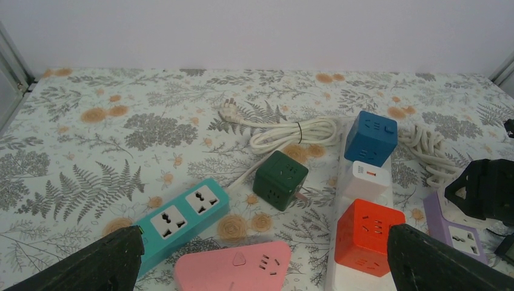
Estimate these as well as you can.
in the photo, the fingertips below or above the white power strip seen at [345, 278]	Above.
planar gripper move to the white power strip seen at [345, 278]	Right 4 in; down 8 in.
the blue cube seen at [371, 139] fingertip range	13 in.
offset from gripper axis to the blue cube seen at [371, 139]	Right 6 in; down 3 in.
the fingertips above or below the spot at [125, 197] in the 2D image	Below.
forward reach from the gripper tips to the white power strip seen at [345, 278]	5 in.
